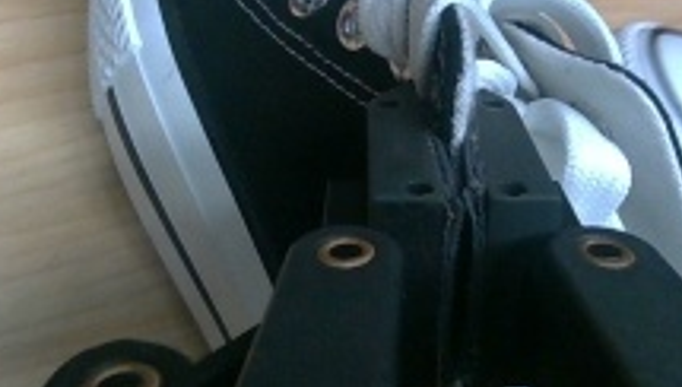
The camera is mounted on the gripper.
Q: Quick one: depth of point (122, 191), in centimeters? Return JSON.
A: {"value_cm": 16.7}
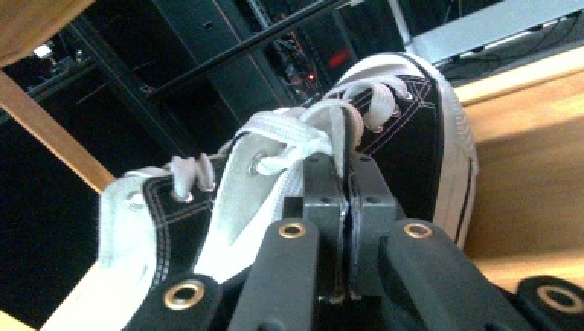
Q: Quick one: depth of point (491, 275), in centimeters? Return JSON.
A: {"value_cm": 12.4}
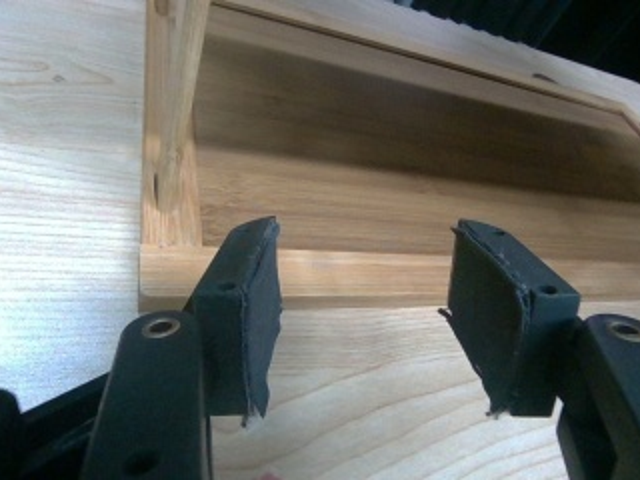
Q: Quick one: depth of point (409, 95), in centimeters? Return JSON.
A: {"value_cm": 29.0}
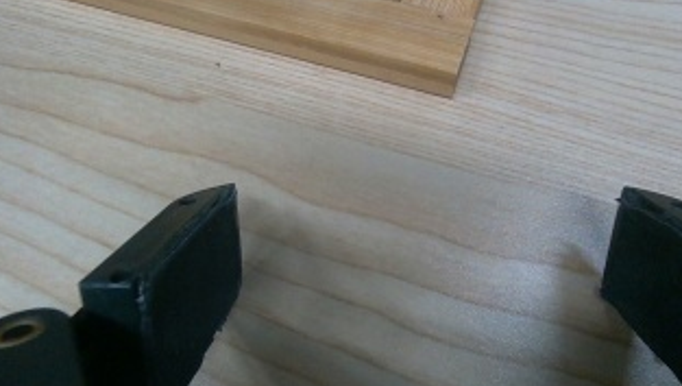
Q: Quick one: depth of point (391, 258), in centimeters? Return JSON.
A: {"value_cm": 10.5}
